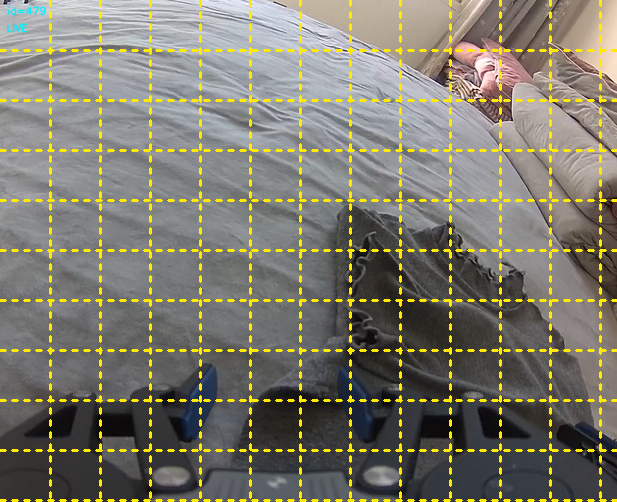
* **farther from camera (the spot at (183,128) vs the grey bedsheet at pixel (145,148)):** the spot at (183,128)
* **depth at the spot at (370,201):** 34.1 cm
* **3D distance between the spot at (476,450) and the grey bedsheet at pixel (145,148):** 27.3 cm
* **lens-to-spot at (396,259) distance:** 26.6 cm
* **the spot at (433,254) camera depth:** 31.6 cm
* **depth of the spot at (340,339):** 19.3 cm
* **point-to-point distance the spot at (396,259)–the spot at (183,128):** 20.7 cm
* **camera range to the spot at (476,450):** 6.3 cm
